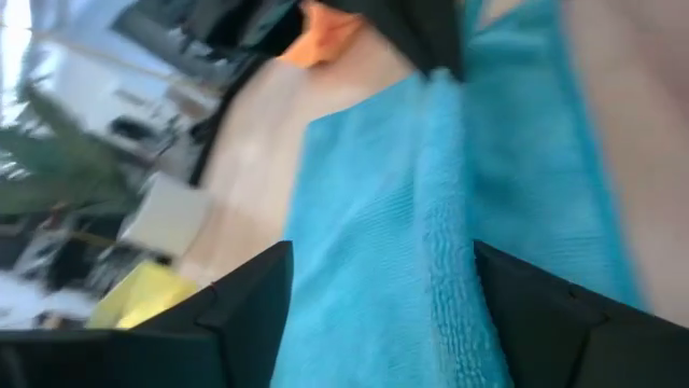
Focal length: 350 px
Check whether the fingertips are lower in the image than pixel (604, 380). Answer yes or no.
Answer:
No
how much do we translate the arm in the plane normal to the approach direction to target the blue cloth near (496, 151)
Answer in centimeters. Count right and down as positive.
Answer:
5.4, -2.3
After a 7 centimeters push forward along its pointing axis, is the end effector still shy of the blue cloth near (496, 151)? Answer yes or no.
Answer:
No
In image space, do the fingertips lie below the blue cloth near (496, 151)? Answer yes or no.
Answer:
Yes
